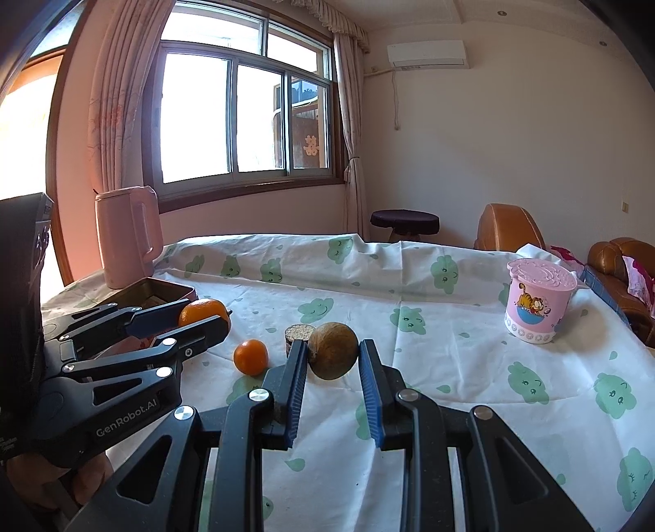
> For the log: distance between the surface at <350, 192> and the surface at <427, 298>? No need to be exact. Tell me briefly.
Estimated: 212 cm.
> Q: distance between the surface at <283, 330> and the surface at <138, 271>? No need to be exact. Tell me briefly.
40 cm or so.
> i need the depth for the surface at <283, 330>
No need to be exact. Tell me briefly.
Depth: 30 cm.
> What depth would a depth sensor at the camera report for the surface at <350, 192>? No need to be exact. Tell me briefly.
It's roughly 228 cm from the lens.
